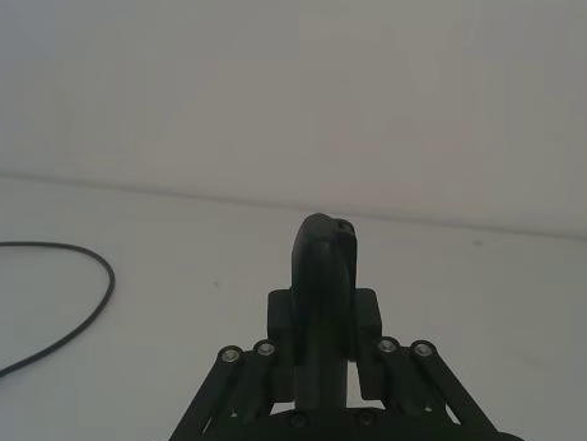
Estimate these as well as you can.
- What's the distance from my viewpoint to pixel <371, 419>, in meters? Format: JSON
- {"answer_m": 0.117}
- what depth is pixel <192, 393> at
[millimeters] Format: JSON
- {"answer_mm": 381}
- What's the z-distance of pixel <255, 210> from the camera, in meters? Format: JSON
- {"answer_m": 0.606}
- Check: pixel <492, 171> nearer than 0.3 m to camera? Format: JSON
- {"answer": false}
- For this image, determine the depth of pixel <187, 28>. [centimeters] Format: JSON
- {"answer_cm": 54.7}
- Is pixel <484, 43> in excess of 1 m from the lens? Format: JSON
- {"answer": false}
